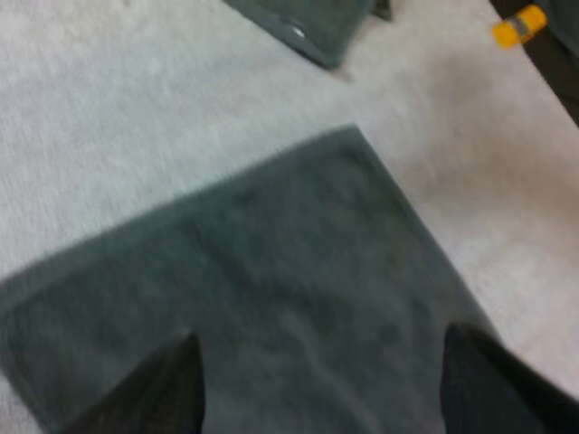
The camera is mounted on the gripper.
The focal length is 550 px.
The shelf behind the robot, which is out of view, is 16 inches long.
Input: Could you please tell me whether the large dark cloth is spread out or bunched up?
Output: The large dark cloth is spread out mostly flat, with some slight wrinkles.
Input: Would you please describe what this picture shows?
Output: A slightly blurry view from above shows a dark grey-green cloth lying on a pale surface, with another dark item at the top, a small orange-yellow object in the upper right corner, and two dark gripper fingers at the bottom edge.
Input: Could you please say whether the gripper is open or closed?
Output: The gripper is open, with its two fingers well apart.
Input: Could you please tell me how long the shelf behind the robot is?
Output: 16 inches
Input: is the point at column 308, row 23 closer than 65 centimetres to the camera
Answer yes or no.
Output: Yes
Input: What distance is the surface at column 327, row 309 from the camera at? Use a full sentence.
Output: The camera is separated from the surface at column 327, row 309 by 36.0 centimetres.
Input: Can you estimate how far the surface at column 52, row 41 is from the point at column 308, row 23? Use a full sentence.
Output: Going straight from the point at column 308, row 23 to the surface at column 52, row 41 covers 19.0 centimetres.
